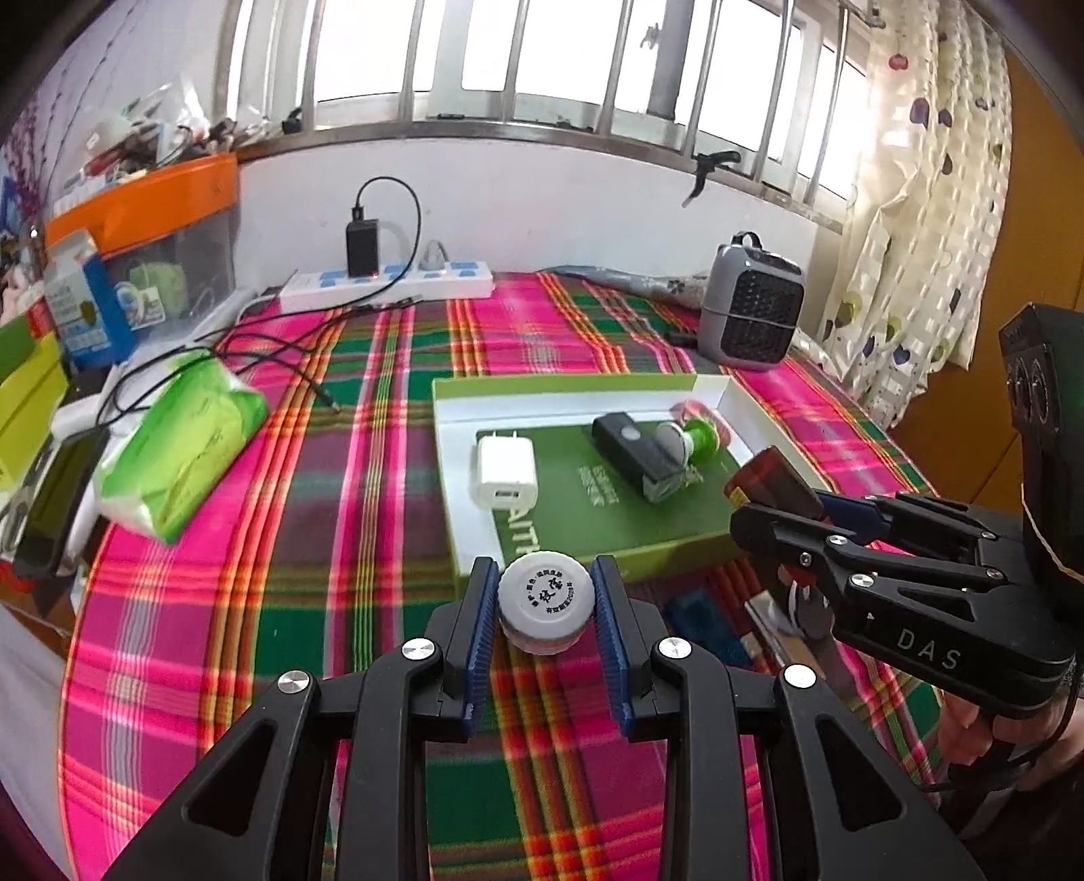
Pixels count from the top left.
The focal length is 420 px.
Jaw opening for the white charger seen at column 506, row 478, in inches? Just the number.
1.3

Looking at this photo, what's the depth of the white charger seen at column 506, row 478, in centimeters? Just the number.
21.9

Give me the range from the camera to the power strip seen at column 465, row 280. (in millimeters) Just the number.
437

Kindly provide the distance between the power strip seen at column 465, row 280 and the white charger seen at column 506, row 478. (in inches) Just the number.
12.3

